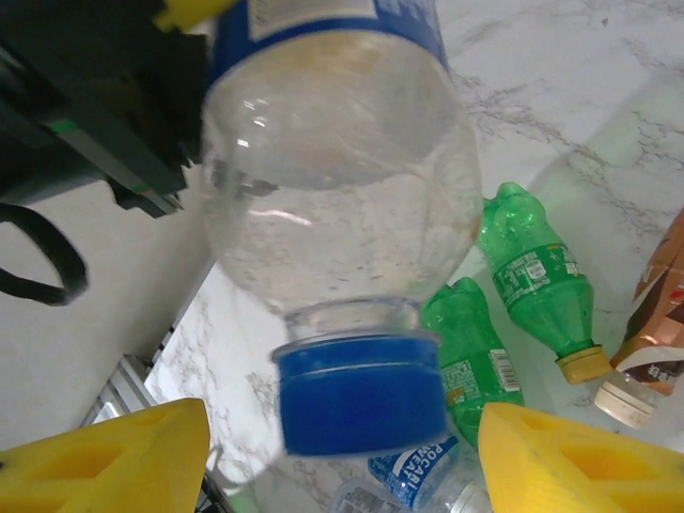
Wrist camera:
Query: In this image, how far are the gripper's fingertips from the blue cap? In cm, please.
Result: approximately 1.9 cm
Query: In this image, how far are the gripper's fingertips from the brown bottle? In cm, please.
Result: approximately 26.5 cm
